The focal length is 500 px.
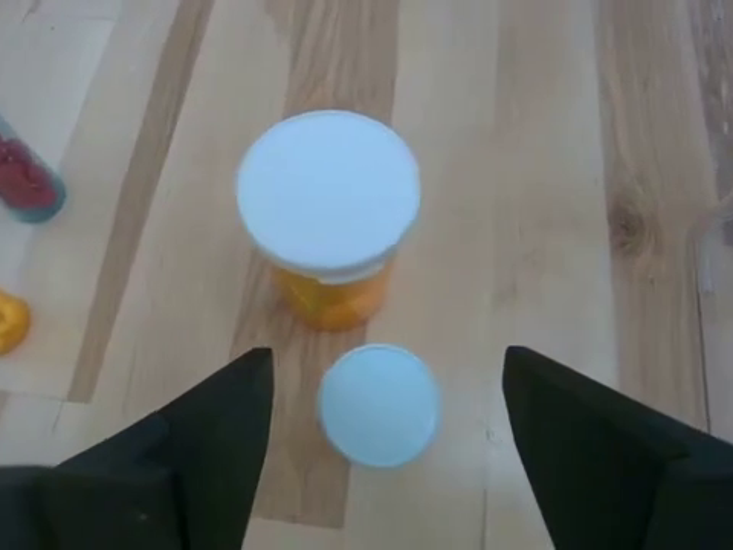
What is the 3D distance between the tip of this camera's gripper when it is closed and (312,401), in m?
0.065

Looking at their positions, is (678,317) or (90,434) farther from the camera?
(678,317)

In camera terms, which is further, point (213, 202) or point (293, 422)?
point (213, 202)

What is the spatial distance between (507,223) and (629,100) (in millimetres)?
86

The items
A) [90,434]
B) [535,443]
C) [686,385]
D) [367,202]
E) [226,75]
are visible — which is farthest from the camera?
[226,75]

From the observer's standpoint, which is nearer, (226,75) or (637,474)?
(637,474)

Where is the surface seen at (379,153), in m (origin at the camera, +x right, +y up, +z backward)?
(0.003, 0.030, -0.124)

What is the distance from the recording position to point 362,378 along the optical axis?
0.363 feet

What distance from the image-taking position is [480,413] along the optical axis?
17.0 cm

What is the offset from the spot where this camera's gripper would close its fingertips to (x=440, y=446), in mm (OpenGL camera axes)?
(22, -37, -55)

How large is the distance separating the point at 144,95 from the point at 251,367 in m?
0.169

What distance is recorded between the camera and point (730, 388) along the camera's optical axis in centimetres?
17.8

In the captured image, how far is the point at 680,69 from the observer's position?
23.1 centimetres

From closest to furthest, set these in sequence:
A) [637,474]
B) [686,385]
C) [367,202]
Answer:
[637,474]
[367,202]
[686,385]

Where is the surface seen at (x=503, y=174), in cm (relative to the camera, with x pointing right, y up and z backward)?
(5.5, 4.0, -20.5)

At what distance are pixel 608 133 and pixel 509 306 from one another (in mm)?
92

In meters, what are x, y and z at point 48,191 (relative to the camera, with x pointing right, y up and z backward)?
(-0.121, 0.032, -0.178)

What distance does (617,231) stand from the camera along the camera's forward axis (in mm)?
198

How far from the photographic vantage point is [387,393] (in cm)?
10.9

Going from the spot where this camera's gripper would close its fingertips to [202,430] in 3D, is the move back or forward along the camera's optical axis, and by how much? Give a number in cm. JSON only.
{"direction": "back", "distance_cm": 4.2}

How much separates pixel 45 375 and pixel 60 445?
0.025 metres

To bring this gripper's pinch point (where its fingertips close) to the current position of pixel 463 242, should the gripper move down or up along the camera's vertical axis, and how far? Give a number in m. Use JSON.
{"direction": "up", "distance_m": 0.032}

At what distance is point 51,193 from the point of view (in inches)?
7.07

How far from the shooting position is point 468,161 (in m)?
0.206

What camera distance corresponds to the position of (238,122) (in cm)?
20.7

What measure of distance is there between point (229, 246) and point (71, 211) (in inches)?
2.60

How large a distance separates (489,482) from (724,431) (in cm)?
8.2
